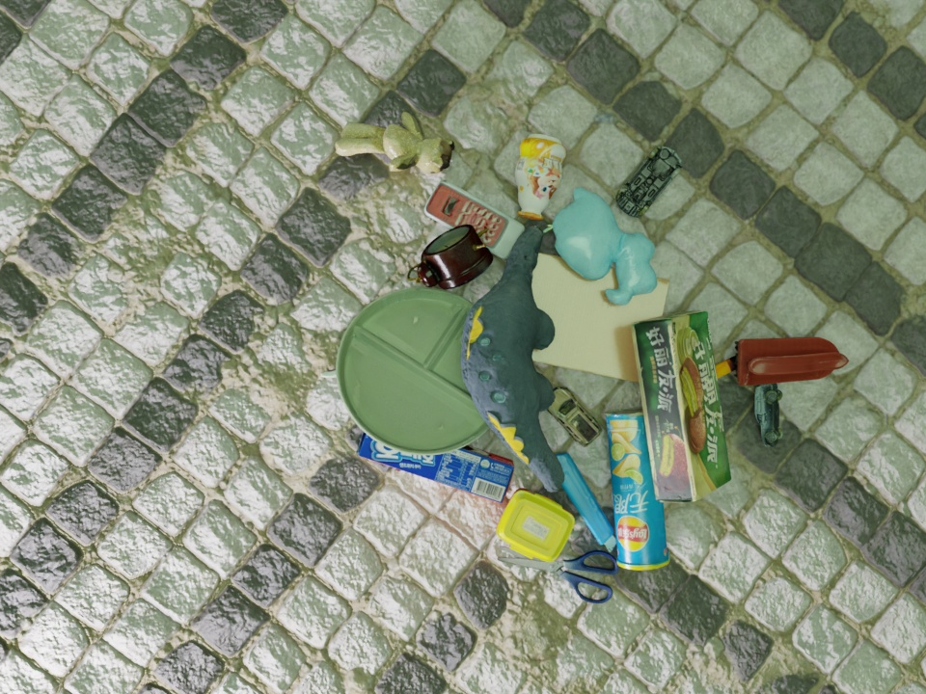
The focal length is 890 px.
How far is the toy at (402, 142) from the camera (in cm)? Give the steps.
Opposite edges: (344, 126), (451, 158)
True size parallel to the image plane ~ 14.9 cm
Size in the image = sqrt((451 - 344)**2 + (158 - 126)**2) = 112 px
Depth = focal length * true size / size in the image = 890 * 14.9 / 112 = 118.4 cm
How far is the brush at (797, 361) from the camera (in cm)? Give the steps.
Opposite edges: (734, 366), (847, 360)
True size parallel to the image plane ~ 15.3 cm
Size in the image = sqrt((847 - 734)**2 + (366 - 360)**2) = 113 px
Depth = focal length * true size / size in the image = 890 * 15.3 / 113 = 120.5 cm
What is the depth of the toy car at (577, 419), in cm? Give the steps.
Opposite edges: (553, 390), (597, 437)
True size parallel to the image plane ~ 8.8 cm
Size in the image = sqrt((597 - 553)**2 + (437 - 390)**2) = 64 px
Depth = focal length * true size / size in the image = 890 * 8.8 / 64 = 122.4 cm
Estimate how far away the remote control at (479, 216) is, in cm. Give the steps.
Opposite edges: (430, 196), (513, 244)
True size parallel to the image plane ~ 13.0 cm
Size in the image = sqrt((513 - 430)**2 + (244 - 196)**2) = 96 px
Depth = focal length * true size / size in the image = 890 * 13.0 / 96 = 120.5 cm
